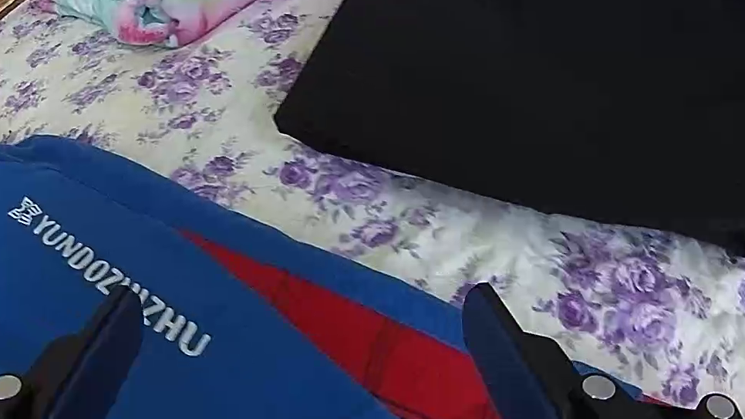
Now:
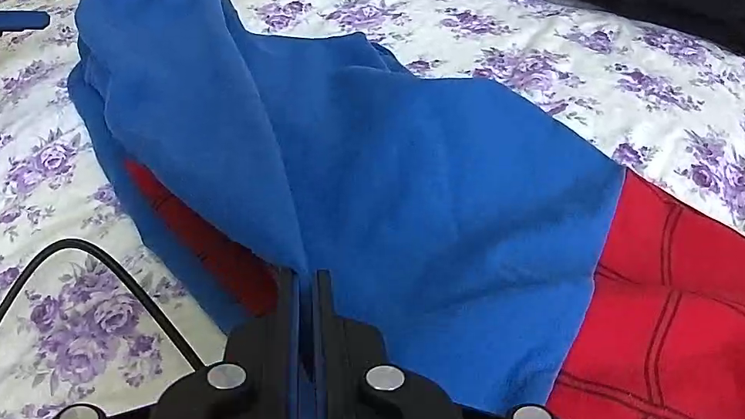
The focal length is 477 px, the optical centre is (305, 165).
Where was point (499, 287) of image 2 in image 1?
out of view
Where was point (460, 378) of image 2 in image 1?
out of view
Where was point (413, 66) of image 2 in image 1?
out of view
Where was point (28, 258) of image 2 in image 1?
out of view
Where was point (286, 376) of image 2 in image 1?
on the gripper
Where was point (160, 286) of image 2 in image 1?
out of view
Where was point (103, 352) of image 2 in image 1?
out of view
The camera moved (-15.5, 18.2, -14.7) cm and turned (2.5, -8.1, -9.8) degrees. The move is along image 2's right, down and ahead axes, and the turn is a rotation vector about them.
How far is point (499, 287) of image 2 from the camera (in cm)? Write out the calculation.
Match in image 1: out of view, so can't triangulate
Depth ~ 14.6 cm
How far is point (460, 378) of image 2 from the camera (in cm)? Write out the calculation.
Match in image 1: out of view, so can't triangulate
Depth ~ 12.4 cm
